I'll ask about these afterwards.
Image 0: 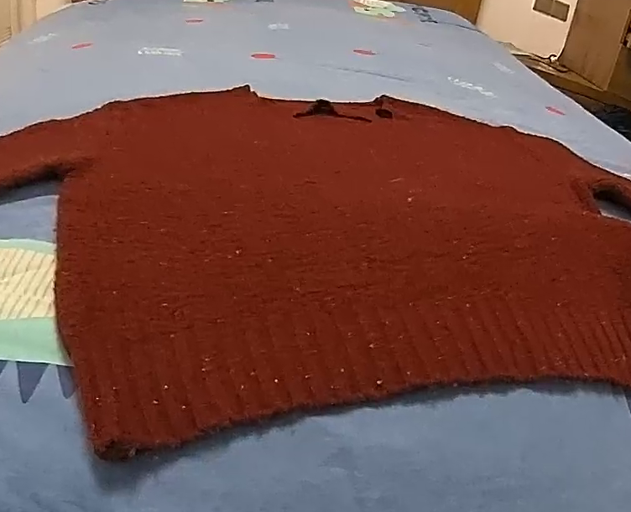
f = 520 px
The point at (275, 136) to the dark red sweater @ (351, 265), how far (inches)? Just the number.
7.9
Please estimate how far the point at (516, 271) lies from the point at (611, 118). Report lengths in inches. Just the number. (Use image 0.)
70.5
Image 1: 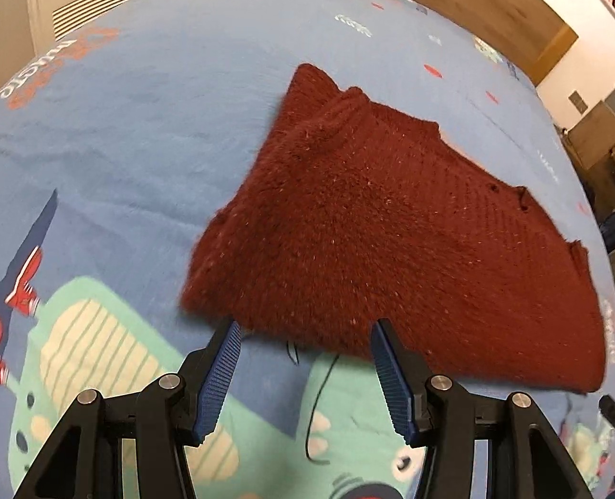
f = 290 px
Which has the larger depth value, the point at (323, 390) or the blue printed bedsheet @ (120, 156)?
blue printed bedsheet @ (120, 156)
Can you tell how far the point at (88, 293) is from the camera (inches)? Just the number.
6.1
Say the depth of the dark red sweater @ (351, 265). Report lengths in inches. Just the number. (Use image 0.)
13.1
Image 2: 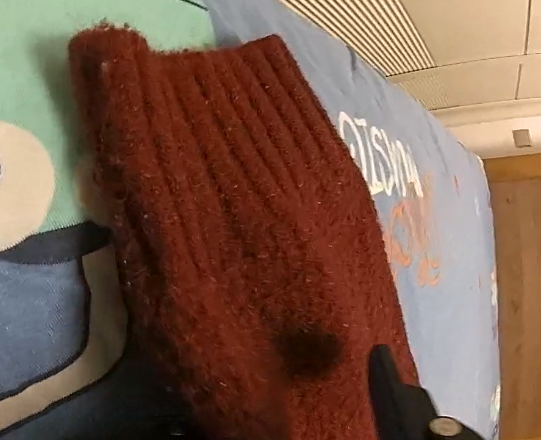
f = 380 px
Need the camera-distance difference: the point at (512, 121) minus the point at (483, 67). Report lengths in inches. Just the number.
18.4
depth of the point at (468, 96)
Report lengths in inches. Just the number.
59.2
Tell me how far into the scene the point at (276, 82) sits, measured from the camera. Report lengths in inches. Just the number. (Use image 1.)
12.2
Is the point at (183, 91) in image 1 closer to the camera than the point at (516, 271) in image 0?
Yes
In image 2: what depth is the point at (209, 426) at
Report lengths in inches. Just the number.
2.8
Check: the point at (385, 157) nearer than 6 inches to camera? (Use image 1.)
No
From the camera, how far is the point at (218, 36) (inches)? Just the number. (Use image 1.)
13.1
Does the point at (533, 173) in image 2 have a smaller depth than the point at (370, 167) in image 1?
No
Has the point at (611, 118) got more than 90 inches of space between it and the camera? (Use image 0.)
No
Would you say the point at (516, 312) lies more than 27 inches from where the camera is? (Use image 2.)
Yes
